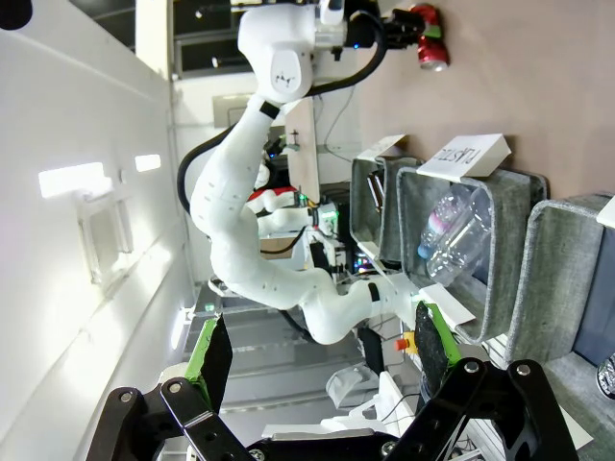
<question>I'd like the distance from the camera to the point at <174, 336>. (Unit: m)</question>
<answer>approximately 4.093 m</answer>
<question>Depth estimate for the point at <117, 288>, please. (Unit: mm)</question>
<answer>approximately 2751 mm</answer>
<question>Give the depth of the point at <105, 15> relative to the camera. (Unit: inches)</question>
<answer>approximately 140.9 in</answer>
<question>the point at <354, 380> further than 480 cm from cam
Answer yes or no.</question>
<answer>no</answer>
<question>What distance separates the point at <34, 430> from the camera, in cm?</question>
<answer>approximately 126.3 cm</answer>
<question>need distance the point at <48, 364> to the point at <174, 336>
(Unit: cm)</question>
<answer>approximately 256.2 cm</answer>
